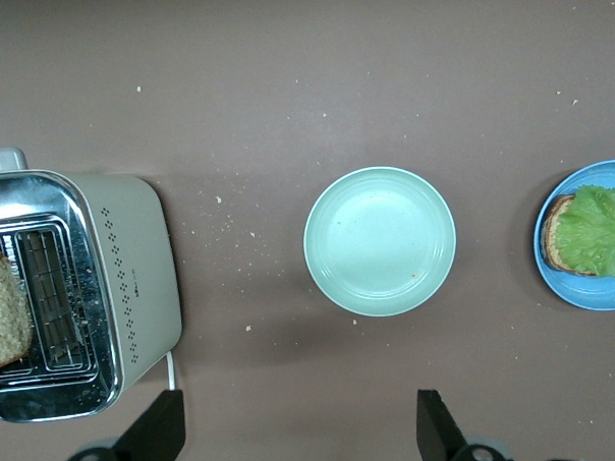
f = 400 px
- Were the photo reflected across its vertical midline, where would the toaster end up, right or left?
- right
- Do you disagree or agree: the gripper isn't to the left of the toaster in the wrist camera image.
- agree
